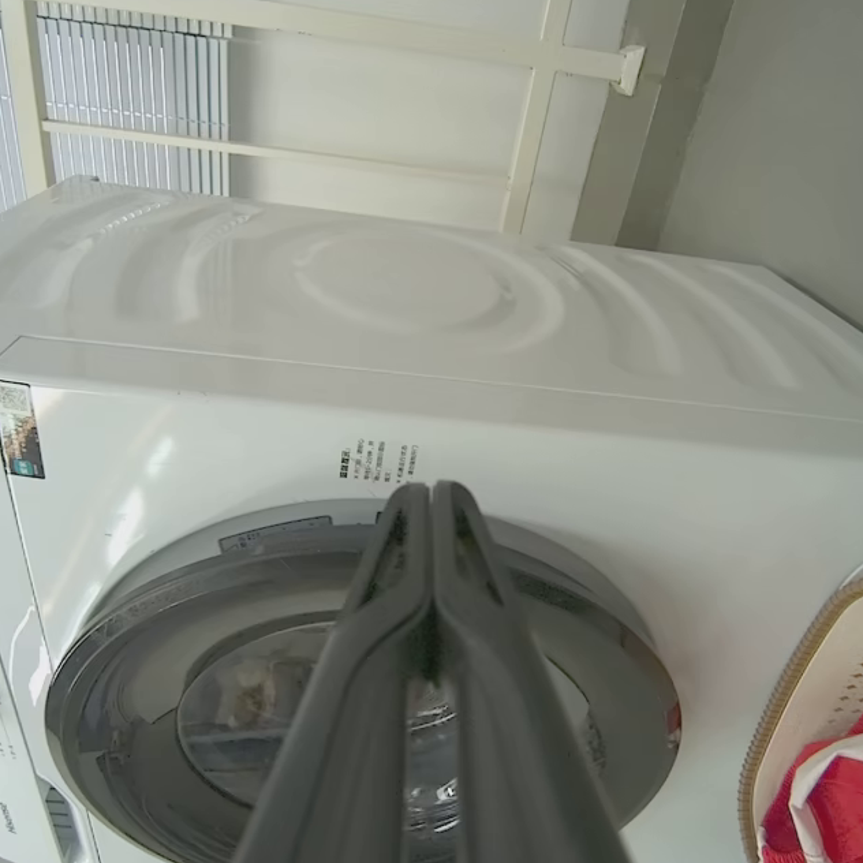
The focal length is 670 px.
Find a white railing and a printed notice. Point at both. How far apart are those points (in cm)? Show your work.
White railing: pixel (541, 55), depth ≈ 103.8 cm
Printed notice: pixel (377, 460), depth ≈ 41.1 cm
Difference across the image ≈ 60.7 cm
Depth difference = 103.8 − 41.1 = 62.7 cm
Distance = √(difference across the image² + depth difference²) = √(60.7² + 62.7²) = 87.3 cm
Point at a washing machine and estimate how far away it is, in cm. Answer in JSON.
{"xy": [134, 392], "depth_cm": 38.8}
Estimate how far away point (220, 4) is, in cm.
103.2
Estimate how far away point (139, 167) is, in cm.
120.1
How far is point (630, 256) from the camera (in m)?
0.737
